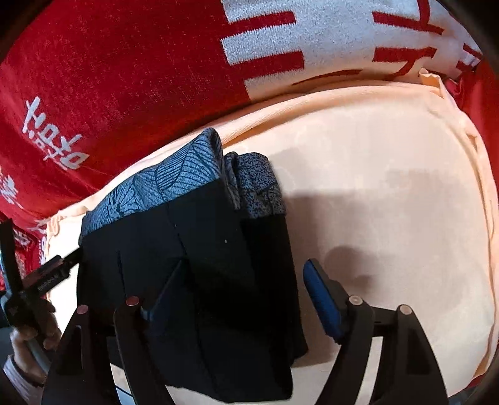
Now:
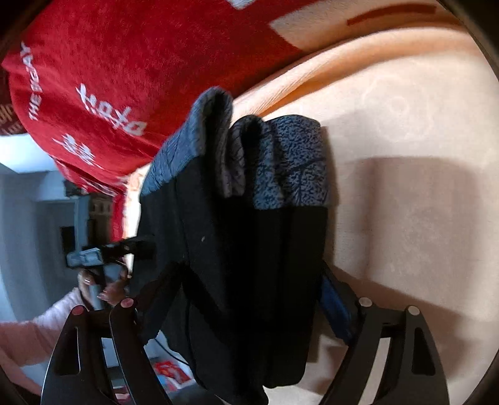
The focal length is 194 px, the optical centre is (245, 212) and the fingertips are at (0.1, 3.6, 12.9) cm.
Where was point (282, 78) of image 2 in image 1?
[236, 123]
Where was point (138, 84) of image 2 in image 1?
[102, 110]
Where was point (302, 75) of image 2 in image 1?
[254, 121]
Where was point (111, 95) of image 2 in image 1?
[64, 118]
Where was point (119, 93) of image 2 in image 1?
[75, 116]
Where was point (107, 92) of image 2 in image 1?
[61, 113]
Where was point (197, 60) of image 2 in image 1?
[172, 97]
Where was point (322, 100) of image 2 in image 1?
[263, 141]
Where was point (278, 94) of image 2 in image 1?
[231, 135]
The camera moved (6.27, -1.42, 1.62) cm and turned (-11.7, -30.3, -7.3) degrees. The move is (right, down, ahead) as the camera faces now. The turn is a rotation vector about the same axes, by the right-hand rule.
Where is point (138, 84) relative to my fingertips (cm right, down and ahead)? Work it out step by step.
Match in image 1: (102, 110)
Lens distortion: large, but it has little effect on this depth
Without the rotation = (102, 110) rotated by (11.7, 30.3, 7.3) degrees = (230, 69)
Parallax in x = 230 - 138 = 92 px
Pixels from centre = 230 - 245 = -15 px
Depth = (focal length · move right - pixels from centre · move ahead) / parallax = (194 · 6.27 - (-15) · 1.62) / 92 = (1216.38 - (-24.3)) / 92 = 1240.68 / 92 = 13.5 cm
Right of the camera ≈ -10.4 cm
Down from the camera ≈ -12.5 cm
From the fingertips = (right, down, depth) - fingertips = (-10.4, -12.5, 13.5) - (0.1, 3.6, 12.9) = (-10.5, -16.1, 0.6) cm
Between the fingers? no
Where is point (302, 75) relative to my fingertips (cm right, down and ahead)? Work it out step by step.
Match in image 1: (254, 121)
Lens distortion: too large to triangulate
Depth by eye ≈ 11.5 cm
Right of the camera ≈ 4.4 cm
Down from the camera ≈ -10.5 cm
From the fingertips = (right, down, depth) - fingertips = (4.4, -10.5, 11.5) - (0.1, 3.6, 12.9) = (4.3, -14.1, -1.4) cm
Between the fingers? no
